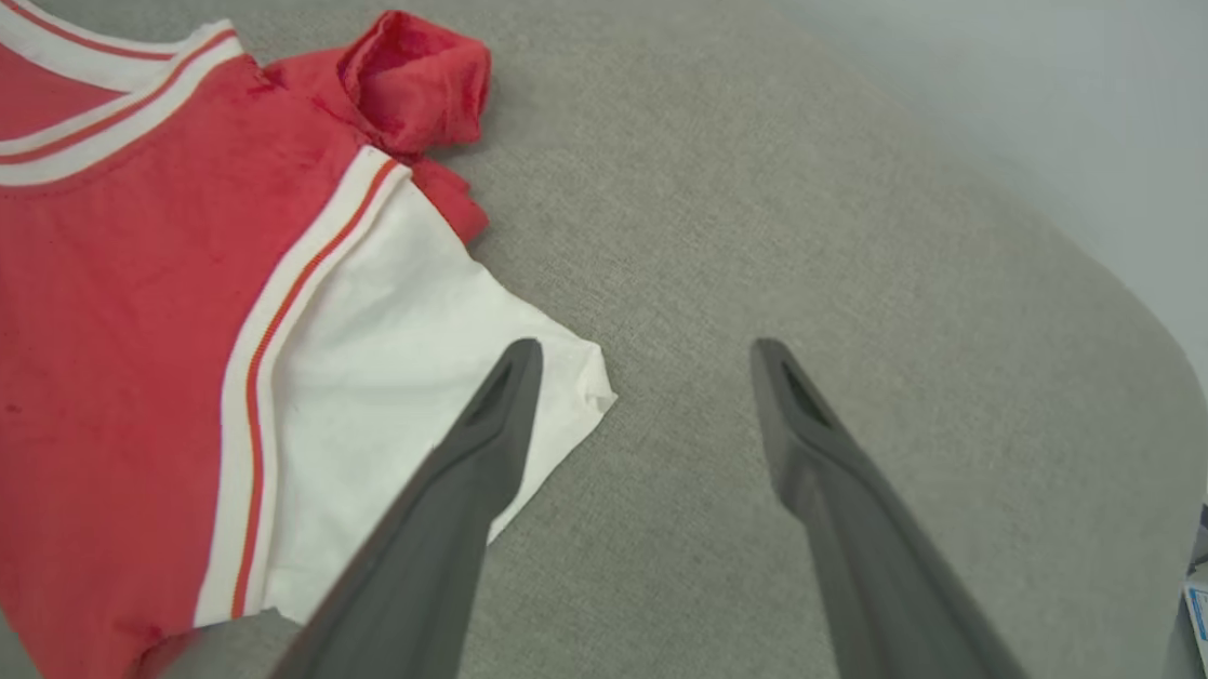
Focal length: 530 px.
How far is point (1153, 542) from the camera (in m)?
0.278
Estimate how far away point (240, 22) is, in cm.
21.7
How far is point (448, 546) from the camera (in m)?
0.068
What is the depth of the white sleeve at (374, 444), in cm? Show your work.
Physical span ≈ 12.2 cm
Edge pixels: (268, 565), (508, 292)
Span in the image = √((508 − 268)² + (565 − 292)²) = 363 px
Depth = focal length × physical span ÷ span in the image = 530 × 12.2 ÷ 363 = 17.8 cm
